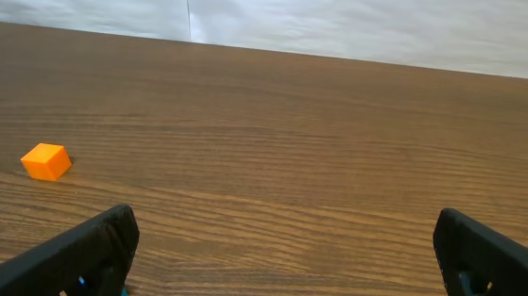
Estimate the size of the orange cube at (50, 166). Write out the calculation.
True span ≈ 4.0 cm
Edge pixels: (38, 145), (57, 179)
Span in the image = √((57 - 38)² + (179 - 145)²) = 39 px
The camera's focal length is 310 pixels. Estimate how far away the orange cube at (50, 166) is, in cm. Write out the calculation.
Distance = focal length · true span / span in the image = 310 · 4.0 / 39 = 31.8 cm
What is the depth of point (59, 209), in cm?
28.6
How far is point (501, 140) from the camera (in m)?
0.43
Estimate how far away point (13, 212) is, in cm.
28.0
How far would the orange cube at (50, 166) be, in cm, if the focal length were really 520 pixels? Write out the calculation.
Distance = focal length · true span / span in the image = 520 · 4.0 / 39 = 53.3 cm
